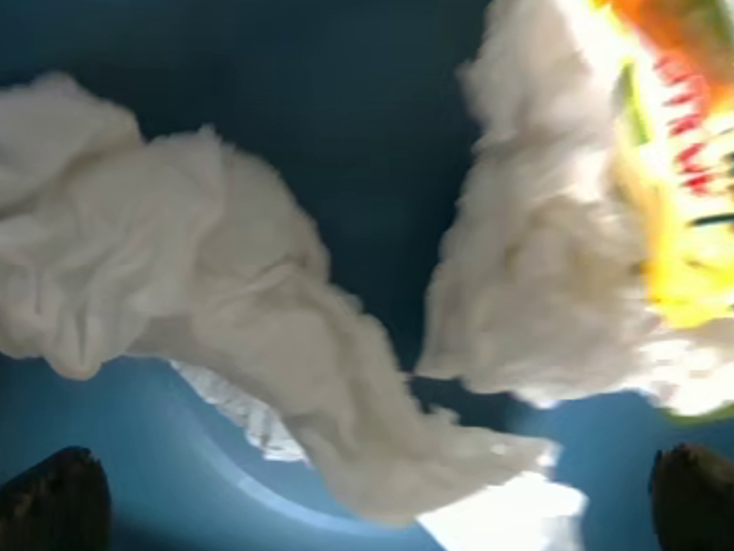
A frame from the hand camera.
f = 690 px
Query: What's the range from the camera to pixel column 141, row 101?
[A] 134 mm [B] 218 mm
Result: A
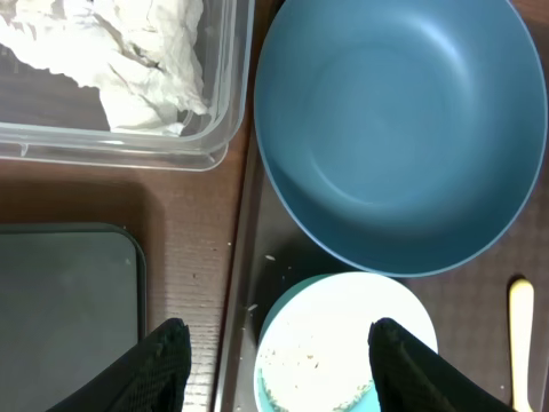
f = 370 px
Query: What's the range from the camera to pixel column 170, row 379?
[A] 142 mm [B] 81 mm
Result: B
